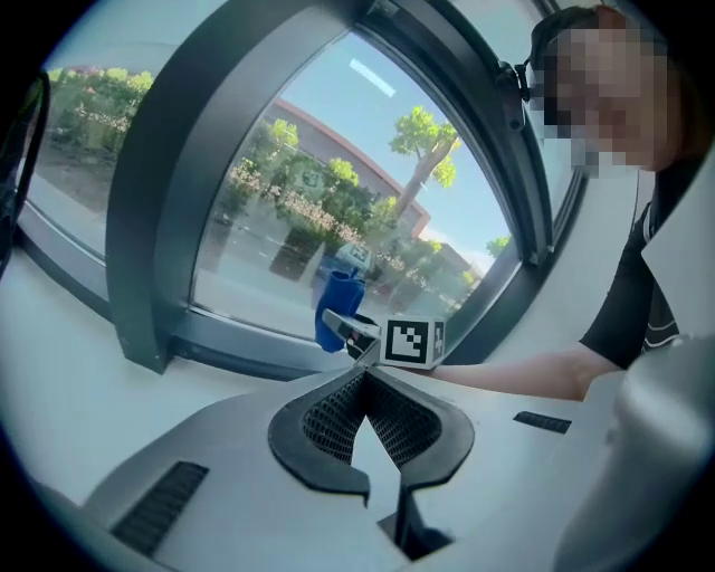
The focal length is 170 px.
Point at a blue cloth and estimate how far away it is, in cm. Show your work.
Position in the image: (343, 293)
Edge pixels: (317, 303), (352, 316)
Span in pixels = √((352 − 317)² + (316 − 303)²) = 37 px
True span ≈ 6.5 cm
Depth = focal length × true span / span in pixels = 170 × 6.5 / 37 = 29.9 cm
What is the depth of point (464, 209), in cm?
38.4
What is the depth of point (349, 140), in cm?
23.2
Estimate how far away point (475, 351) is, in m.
0.600
